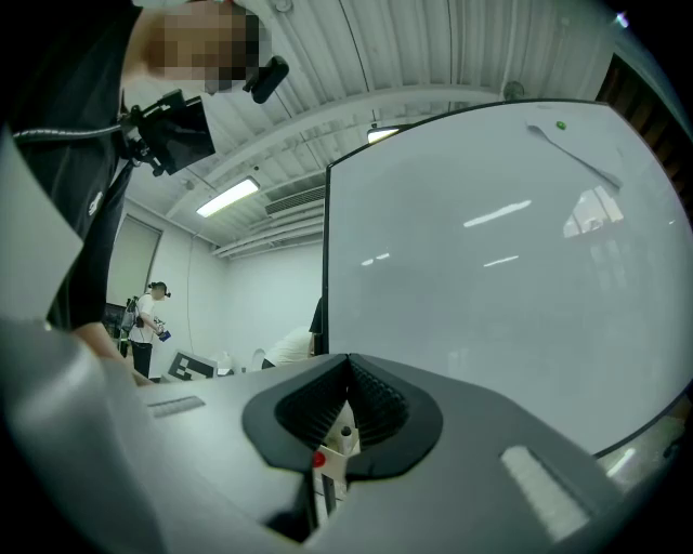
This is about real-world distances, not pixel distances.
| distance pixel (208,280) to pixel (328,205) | 364 cm |
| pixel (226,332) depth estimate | 283 cm |
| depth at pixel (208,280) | 275 cm |
